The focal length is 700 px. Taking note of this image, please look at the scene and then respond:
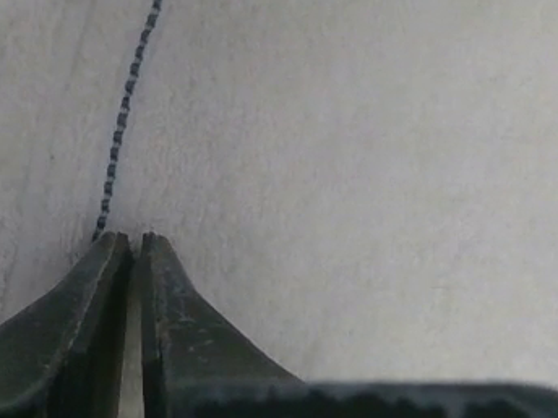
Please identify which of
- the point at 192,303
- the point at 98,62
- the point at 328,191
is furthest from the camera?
the point at 328,191

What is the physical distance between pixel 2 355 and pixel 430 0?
0.137 meters

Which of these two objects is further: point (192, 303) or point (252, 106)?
point (252, 106)

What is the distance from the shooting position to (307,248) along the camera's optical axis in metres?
0.168

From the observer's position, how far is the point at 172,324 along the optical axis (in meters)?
0.093

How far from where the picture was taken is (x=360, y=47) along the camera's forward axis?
0.169 meters

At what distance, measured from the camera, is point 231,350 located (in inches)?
3.37

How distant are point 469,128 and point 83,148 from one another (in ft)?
0.318

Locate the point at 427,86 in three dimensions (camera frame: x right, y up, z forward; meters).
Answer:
(0.036, 0.030, 0.178)

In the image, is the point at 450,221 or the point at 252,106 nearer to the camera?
the point at 252,106

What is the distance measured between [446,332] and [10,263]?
4.24 inches

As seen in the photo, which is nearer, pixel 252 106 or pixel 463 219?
pixel 252 106

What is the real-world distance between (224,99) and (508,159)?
0.078 metres

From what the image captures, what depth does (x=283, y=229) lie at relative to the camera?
16.5cm

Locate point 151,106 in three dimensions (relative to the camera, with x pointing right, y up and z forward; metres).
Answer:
(-0.028, 0.023, 0.150)

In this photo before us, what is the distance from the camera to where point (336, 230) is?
0.170 meters

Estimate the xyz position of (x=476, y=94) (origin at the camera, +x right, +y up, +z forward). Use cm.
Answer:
(4.8, 2.9, 18.4)

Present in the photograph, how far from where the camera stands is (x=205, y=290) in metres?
0.159

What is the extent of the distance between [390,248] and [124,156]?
0.226 feet

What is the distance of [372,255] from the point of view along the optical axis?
0.573ft

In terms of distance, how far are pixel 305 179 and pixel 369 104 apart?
0.024 metres

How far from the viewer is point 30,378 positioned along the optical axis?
0.238 ft

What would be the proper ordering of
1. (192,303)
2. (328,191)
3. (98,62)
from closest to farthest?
(192,303), (98,62), (328,191)
